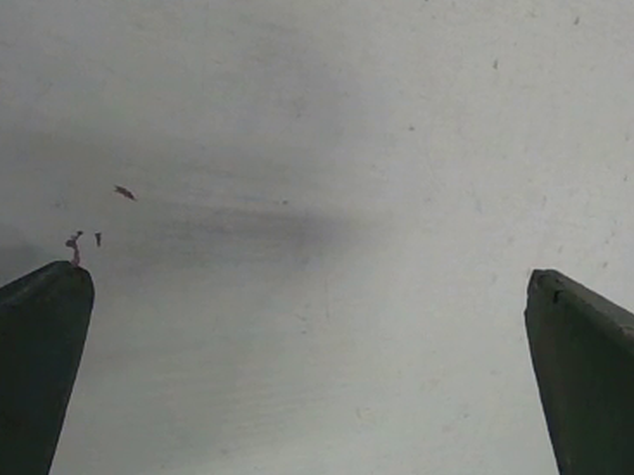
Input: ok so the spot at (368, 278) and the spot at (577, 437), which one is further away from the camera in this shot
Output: spot at (368, 278)
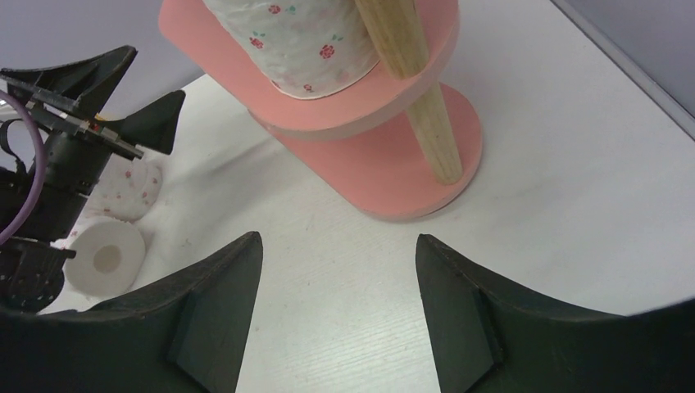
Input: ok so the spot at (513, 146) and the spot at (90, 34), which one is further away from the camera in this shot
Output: spot at (90, 34)
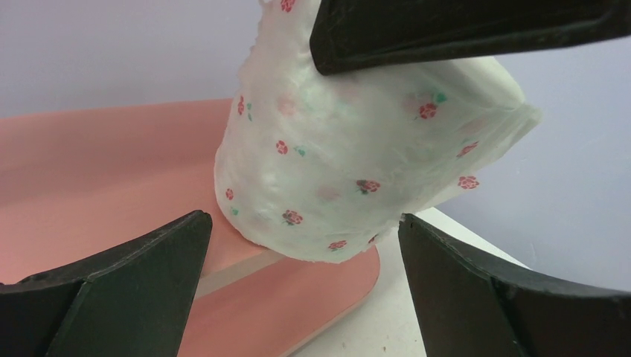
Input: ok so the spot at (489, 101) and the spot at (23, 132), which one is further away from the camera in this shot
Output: spot at (23, 132)
